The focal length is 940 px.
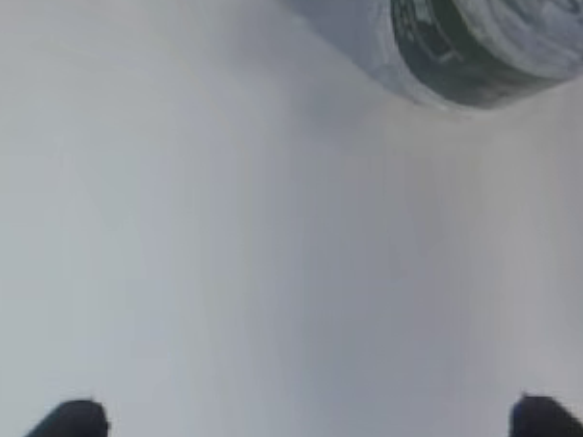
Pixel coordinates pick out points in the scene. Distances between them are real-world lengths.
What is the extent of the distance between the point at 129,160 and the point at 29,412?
8.3cm

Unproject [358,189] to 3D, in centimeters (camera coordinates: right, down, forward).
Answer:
(2.2, -1.0, 31.1)

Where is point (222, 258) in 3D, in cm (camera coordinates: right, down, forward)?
(-2.2, 1.3, 30.2)

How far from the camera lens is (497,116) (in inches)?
12.58

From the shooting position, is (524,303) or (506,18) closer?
(506,18)

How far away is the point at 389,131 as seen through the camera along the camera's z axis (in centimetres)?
31.3

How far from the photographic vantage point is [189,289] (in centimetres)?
30.0

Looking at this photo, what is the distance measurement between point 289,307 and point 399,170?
0.190ft

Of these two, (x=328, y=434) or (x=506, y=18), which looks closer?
(x=506, y=18)

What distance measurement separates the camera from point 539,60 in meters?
0.229

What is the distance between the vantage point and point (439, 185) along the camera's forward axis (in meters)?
0.316

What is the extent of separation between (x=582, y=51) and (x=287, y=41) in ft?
0.375

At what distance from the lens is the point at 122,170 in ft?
0.975

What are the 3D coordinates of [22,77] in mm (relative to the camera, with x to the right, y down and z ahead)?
(-83, -43, 293)

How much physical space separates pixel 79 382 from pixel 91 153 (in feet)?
0.234

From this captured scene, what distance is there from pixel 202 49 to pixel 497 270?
0.401 ft

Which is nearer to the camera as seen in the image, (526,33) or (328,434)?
(526,33)

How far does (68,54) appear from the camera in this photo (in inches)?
11.62

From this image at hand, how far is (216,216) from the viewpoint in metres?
0.302

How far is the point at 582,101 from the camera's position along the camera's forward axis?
32.5 centimetres

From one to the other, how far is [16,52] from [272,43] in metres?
0.080
